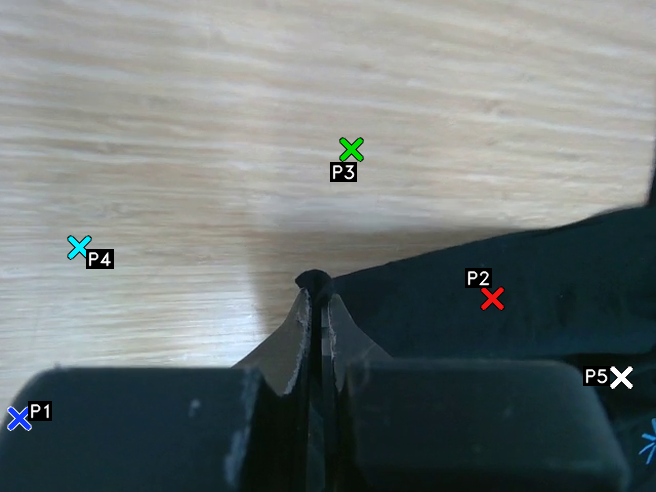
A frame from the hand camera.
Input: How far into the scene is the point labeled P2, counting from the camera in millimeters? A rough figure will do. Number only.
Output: 314
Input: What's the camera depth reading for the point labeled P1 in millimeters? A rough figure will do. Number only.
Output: 32
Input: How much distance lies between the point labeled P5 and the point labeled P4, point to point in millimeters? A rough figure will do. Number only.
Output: 455
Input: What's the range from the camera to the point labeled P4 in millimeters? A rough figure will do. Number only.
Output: 225
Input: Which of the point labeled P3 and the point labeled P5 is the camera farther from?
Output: point labeled P5
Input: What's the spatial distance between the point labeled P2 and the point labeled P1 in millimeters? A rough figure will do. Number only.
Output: 322
